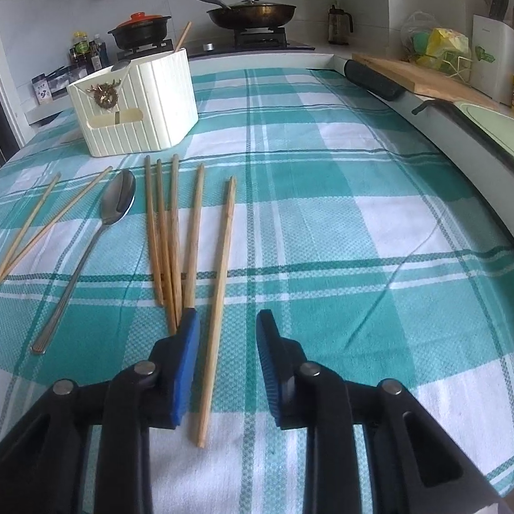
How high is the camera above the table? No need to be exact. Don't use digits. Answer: Fifteen centimetres.
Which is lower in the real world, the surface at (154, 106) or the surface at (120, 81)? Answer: The surface at (154, 106).
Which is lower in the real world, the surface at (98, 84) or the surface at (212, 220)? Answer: The surface at (212, 220).
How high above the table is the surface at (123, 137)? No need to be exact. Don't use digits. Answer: Three centimetres.
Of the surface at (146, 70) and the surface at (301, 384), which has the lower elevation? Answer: The surface at (301, 384).
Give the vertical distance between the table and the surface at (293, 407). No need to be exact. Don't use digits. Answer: Seven centimetres.
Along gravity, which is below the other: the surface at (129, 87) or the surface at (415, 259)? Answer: The surface at (415, 259).
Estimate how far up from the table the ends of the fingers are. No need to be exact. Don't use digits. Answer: Four centimetres.
